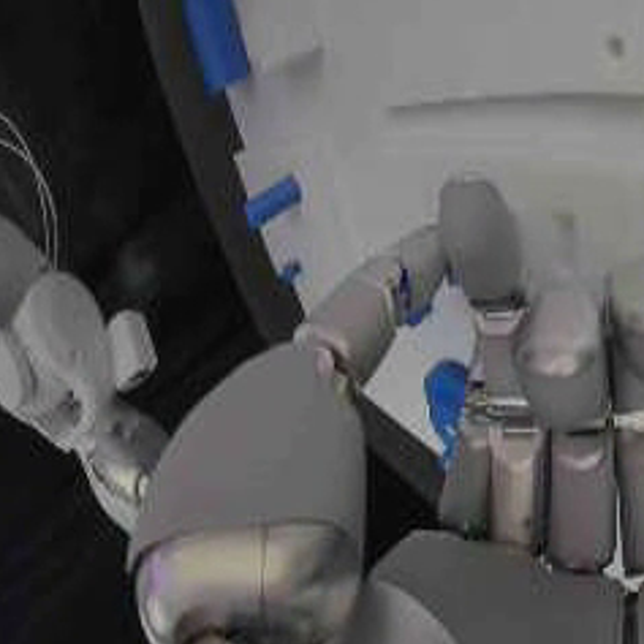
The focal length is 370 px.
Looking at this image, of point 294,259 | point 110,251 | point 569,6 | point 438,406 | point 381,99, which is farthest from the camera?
point 110,251

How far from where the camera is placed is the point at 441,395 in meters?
0.21

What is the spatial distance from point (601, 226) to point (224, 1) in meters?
0.26

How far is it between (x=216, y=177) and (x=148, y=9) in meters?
0.24

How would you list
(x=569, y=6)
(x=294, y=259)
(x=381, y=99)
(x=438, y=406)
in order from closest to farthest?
(x=569, y=6) → (x=381, y=99) → (x=438, y=406) → (x=294, y=259)

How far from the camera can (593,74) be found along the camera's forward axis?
0.07 meters

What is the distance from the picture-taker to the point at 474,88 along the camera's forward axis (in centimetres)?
10.6

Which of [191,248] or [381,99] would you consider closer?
[381,99]

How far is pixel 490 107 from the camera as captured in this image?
112mm

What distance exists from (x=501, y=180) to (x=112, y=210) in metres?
1.20

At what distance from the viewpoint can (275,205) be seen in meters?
0.24

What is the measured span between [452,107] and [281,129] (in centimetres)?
15.9

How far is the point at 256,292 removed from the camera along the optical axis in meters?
0.65

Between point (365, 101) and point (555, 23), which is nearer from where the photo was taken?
point (555, 23)

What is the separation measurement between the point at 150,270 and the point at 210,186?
29.23 inches

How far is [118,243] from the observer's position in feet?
3.65

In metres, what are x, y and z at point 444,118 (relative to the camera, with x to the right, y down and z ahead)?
(0.045, -0.065, 0.132)

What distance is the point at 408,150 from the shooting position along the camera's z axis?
0.502 ft

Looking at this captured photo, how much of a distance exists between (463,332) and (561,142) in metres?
0.11

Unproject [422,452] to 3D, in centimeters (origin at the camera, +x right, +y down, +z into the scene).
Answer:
(9.9, 10.7, 35.9)

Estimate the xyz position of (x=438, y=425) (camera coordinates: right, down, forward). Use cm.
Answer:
(7.1, 5.2, 22.0)

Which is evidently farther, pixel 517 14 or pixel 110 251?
pixel 110 251

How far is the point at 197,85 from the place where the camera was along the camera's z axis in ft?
1.36
